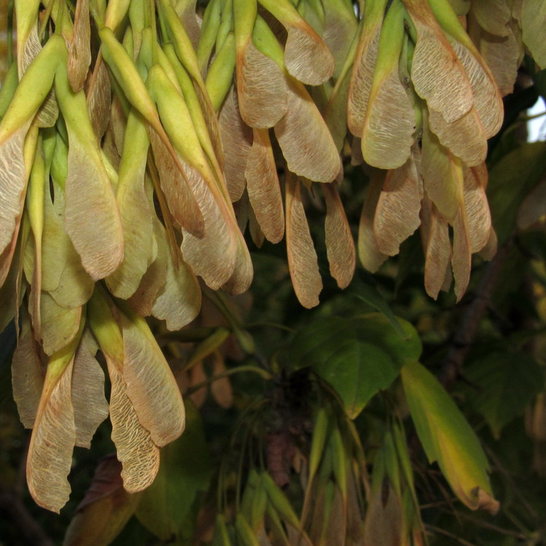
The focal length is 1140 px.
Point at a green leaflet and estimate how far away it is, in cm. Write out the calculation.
Location: (448, 437)
Opposite edges: (406, 362), (492, 513)
Apparent size = √((492 − 406)² + (513 − 362)²) = 174 px
Real size ≈ 4.6 cm
Depth = focal length × real size / apparent size = 1140 × 4.6 / 174 = 30.1 cm
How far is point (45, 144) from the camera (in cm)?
22.3
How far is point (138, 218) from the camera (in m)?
0.216
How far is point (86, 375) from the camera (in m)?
0.228
